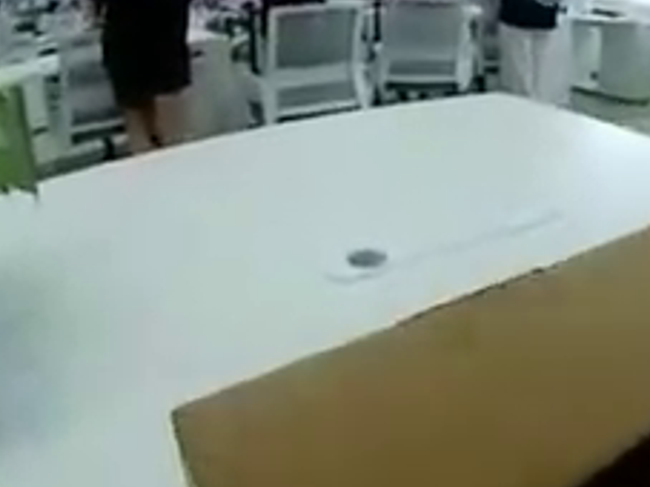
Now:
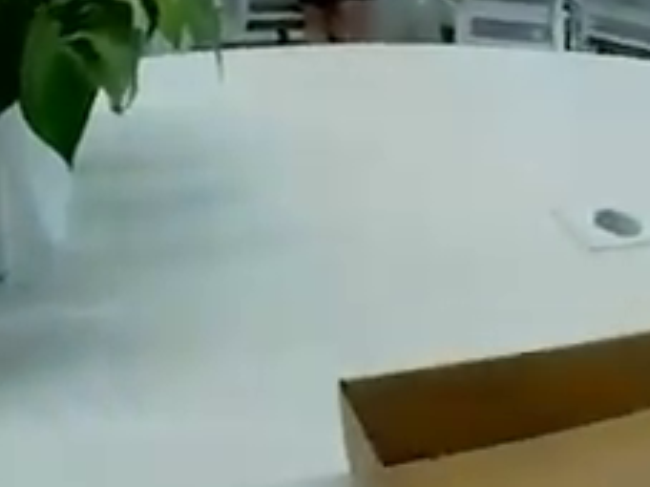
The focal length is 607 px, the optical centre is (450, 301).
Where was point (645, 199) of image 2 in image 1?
[399, 232]
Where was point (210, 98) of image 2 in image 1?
[38, 230]
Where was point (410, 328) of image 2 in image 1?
[208, 374]
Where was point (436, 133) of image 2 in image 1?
[225, 218]
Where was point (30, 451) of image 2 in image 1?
out of view
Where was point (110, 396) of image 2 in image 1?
[11, 466]
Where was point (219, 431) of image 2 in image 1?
[86, 470]
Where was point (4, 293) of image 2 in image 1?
out of view
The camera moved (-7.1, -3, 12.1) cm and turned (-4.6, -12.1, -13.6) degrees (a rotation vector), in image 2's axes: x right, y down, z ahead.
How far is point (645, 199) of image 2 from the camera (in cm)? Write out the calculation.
Match in image 1: (399, 232)
Lens distortion: too large to triangulate
Estimated depth ≈ 52.7 cm
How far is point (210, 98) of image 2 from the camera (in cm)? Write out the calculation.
Match in image 1: (38, 230)
Lens distortion: too large to triangulate
Estimated depth ≈ 63.7 cm
